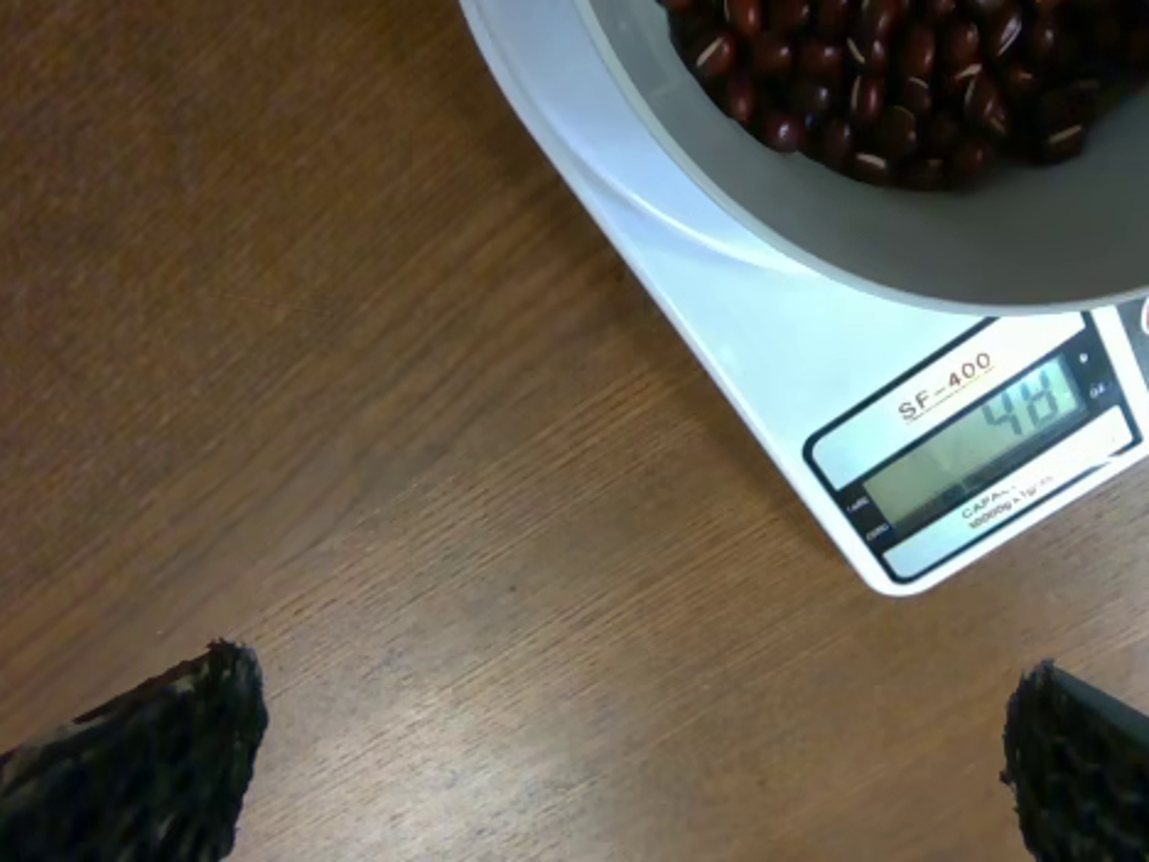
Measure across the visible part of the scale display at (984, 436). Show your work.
Real span ≈ 5.2 cm
Opposite edges: (877, 504), (1073, 381)
Span in the image = √((1073 - 877)² + (504 - 381)²) = 231 px
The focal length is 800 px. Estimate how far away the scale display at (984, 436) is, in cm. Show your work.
Distance = focal length · real span / span in the image = 800 · 5.2 / 231 = 18.0 cm
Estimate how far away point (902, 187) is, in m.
0.131
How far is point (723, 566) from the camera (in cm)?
21.5
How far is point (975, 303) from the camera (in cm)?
9.9
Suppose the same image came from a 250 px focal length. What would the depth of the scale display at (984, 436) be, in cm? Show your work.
Distance = focal length · real span / span in the image = 250 · 5.2 / 231 = 5.6 cm
